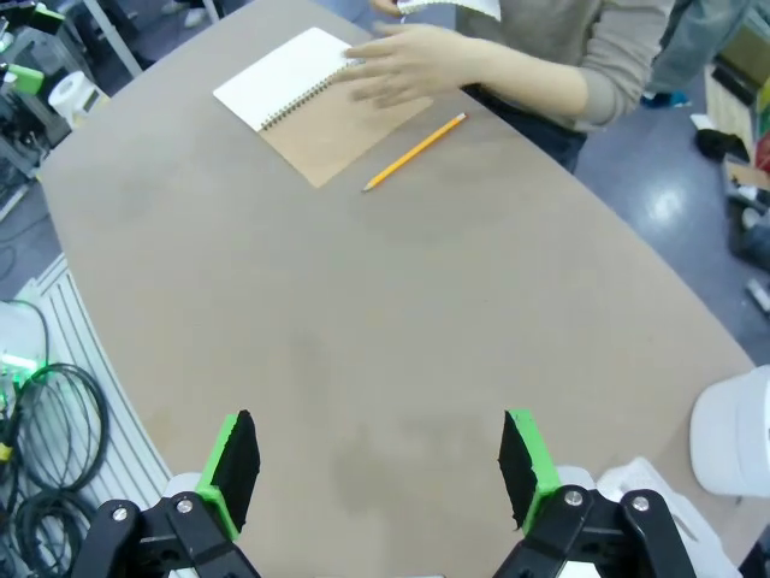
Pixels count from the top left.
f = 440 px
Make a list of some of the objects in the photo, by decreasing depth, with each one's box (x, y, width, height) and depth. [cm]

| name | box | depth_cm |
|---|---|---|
| spiral notebook | [214, 28, 217, 159] | 58.2 |
| white plastic container | [691, 366, 79, 131] | 31.7 |

